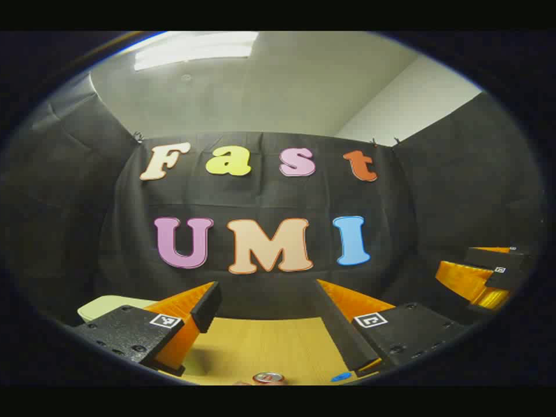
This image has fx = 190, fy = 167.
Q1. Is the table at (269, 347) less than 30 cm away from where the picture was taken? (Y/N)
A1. N

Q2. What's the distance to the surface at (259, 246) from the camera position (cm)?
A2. Somewhere near 71.8 cm.

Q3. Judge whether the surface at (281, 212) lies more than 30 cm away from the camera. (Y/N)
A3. Y

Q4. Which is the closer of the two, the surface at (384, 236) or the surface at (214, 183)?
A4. Going with the surface at (384, 236).

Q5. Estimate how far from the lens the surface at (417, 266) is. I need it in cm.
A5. The surface at (417, 266) sits about 60.7 cm away.

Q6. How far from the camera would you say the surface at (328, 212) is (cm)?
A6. About 80.2 cm from the camera.

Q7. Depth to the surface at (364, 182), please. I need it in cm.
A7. 85.4 cm.

